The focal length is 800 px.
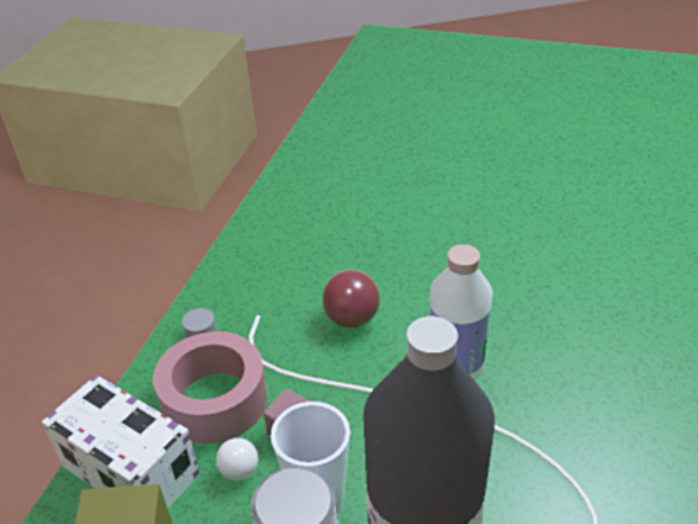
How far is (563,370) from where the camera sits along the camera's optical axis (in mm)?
862

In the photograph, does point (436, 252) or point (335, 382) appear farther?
point (436, 252)

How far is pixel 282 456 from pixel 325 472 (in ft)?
0.126

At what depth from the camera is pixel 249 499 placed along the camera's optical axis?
75.4cm

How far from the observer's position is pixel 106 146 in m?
2.228

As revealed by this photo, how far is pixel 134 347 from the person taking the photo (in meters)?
1.892

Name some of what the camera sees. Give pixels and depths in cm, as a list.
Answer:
- cup (314, 441): 73.1 cm
- cylinder (198, 322): 90.7 cm

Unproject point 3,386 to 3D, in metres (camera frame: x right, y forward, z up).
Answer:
(-0.795, 1.813, -0.286)

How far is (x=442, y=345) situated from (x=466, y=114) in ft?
2.806

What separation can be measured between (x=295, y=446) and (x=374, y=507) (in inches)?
6.79

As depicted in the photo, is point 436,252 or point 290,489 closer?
point 290,489

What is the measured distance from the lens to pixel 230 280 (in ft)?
3.262

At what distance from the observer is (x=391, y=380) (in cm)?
50.9

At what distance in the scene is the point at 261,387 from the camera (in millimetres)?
812

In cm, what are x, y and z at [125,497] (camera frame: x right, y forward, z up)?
(-18.9, 66.7, -19.9)

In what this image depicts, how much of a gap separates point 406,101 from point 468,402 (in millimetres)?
881

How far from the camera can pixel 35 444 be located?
1.684 meters
